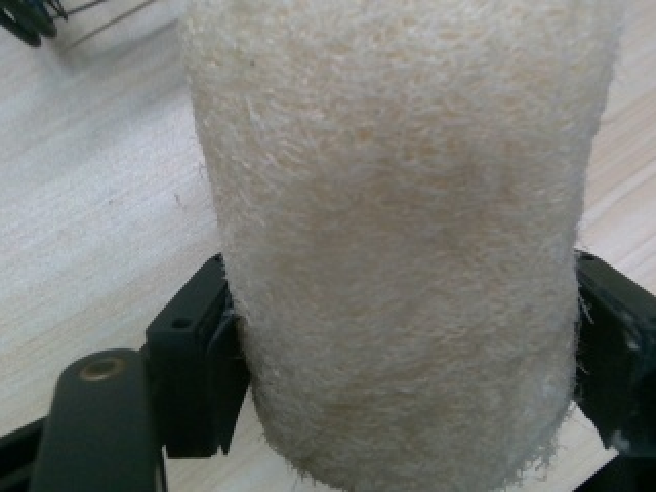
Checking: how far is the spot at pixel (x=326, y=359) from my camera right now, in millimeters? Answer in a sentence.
The camera is separated from the spot at pixel (x=326, y=359) by 63 mm.
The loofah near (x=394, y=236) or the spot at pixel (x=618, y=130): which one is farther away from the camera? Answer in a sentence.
Depth comparison of the loofah near (x=394, y=236) and the spot at pixel (x=618, y=130): the farther is the spot at pixel (x=618, y=130).
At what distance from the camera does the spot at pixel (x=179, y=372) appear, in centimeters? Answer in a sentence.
The distance between the lens and the spot at pixel (x=179, y=372) is 6.9 cm.
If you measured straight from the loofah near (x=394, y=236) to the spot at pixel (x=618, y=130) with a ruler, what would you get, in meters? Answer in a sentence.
Measured point to point, the loofah near (x=394, y=236) and the spot at pixel (x=618, y=130) are 0.134 m apart.
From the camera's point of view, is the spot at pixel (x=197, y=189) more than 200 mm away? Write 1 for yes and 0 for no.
0
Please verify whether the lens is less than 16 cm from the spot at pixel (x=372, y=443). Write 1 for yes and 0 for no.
1
